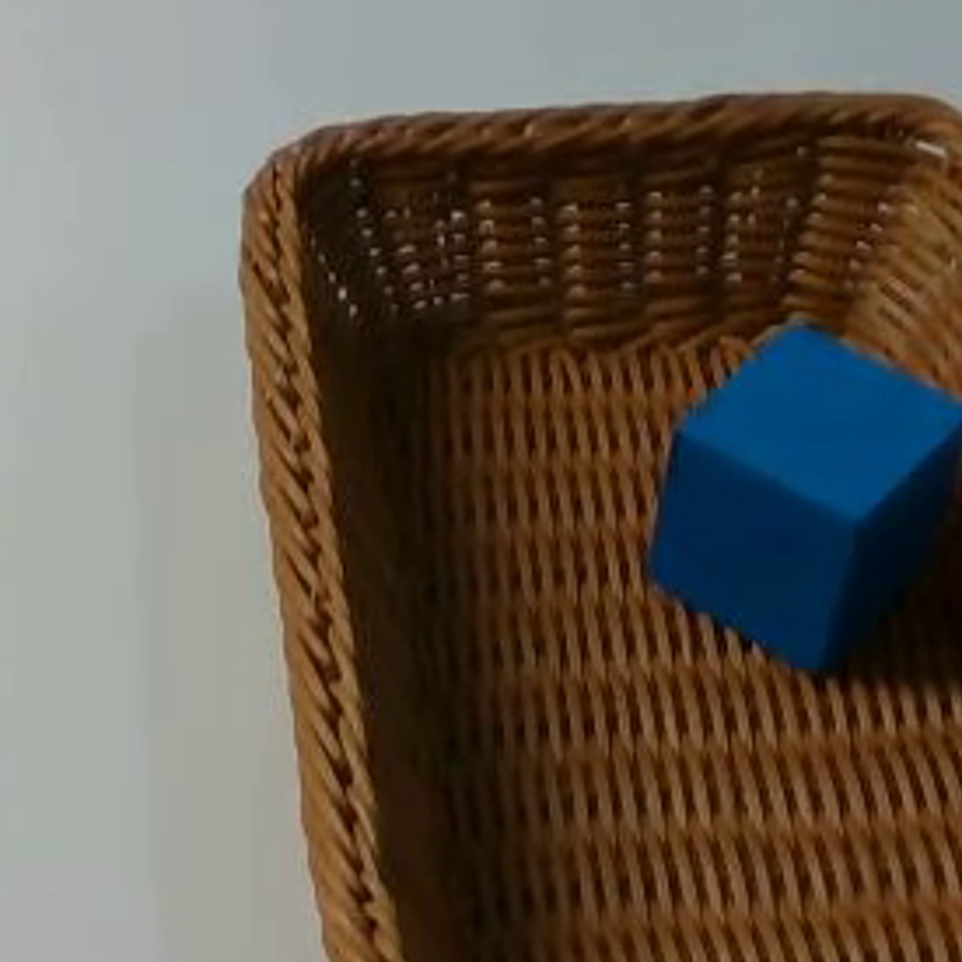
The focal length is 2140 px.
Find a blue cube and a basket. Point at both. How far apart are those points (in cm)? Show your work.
Blue cube: at (809, 477), depth ≈ 48.3 cm
Basket: at (662, 886), depth ≈ 47.7 cm
Gap in the image plane ≈ 9.8 cm
Depth gap = 48.3 − 47.7 = 0.6 cm
Total distance = √(gap in the image plane² + depth gap²) = √(9.8² + 0.6²) = 9.8 cm
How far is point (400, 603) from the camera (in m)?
0.530
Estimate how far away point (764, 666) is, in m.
0.519
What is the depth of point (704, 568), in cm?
51.7
